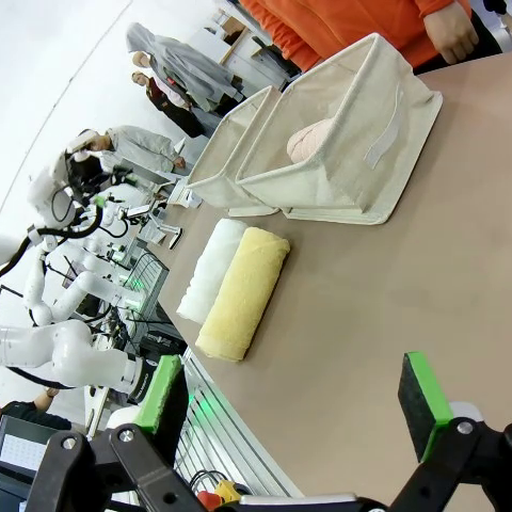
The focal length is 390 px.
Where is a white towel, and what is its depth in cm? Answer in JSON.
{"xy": [206, 269], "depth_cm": 70.1}
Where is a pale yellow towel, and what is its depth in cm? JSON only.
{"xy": [244, 294], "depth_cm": 57.5}
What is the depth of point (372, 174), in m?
0.45
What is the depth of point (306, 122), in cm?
67.9
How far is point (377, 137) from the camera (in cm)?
43.7
